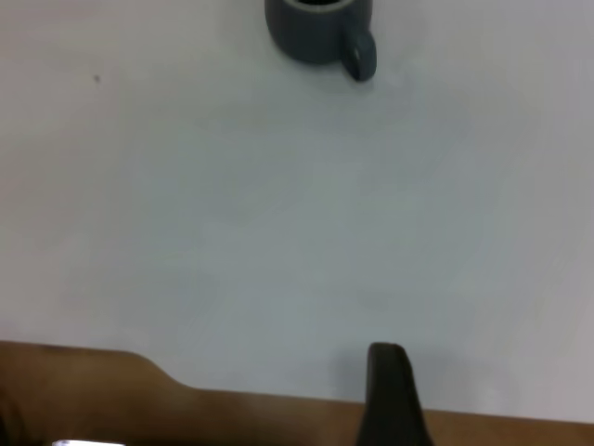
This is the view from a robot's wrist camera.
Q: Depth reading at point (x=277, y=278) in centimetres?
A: 48.1 centimeters.
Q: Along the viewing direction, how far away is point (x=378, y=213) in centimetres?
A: 49.2 centimeters.
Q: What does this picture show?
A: A dark mug stands on a mostly bare white surface with a brown area along its near edge, and a black gripper finger reaches in from the bottom.
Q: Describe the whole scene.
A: A plain white surface fills most of the view, with a dark grey mug partly cut off by the top edge. Along the bottom is a brown strip, with a dark area and a bright patch near the left corner. A black finger, likely part of the gripper, pokes up from the bottom edge.
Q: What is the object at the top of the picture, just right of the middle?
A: It is a dark grey mug with a handle.
